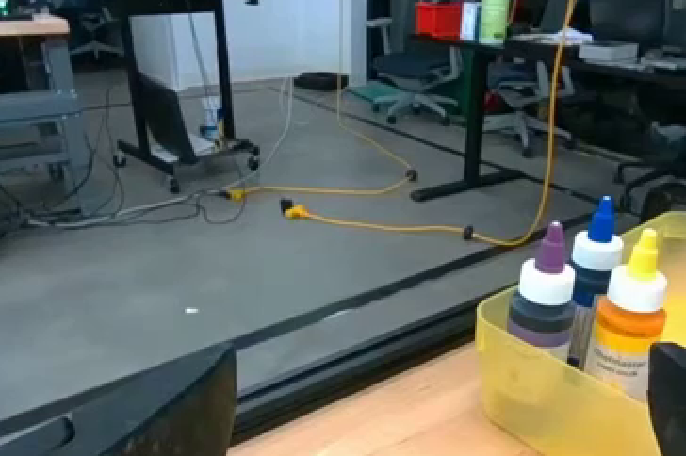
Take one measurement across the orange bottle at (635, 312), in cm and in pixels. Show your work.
True span ~ 3.3 cm
Edges: (600, 303), (666, 320)
Apparent span = sqrt((666 - 600)**2 + (320 - 303)**2) = 68 px
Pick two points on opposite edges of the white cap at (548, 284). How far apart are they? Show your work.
True span ~ 2.6 cm
Edges: (521, 280), (573, 289)
Apparent span = sqrt((573 - 521)**2 + (289 - 280)**2) = 53 px
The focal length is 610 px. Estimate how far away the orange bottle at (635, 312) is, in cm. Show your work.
Depth = focal length * true span / apparent span = 610 * 3.3 / 68 = 29.6 cm
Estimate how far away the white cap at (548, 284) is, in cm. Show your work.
Depth = focal length * true span / apparent span = 610 * 2.6 / 53 = 29.9 cm
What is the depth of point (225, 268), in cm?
234.0
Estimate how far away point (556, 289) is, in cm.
30.9
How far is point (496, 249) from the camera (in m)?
2.50
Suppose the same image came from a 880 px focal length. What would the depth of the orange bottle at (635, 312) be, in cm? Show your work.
Depth = focal length * true span / apparent span = 880 * 3.3 / 68 = 42.7 cm
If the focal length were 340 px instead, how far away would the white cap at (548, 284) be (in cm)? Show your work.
Depth = focal length * true span / apparent span = 340 * 2.6 / 53 = 16.7 cm
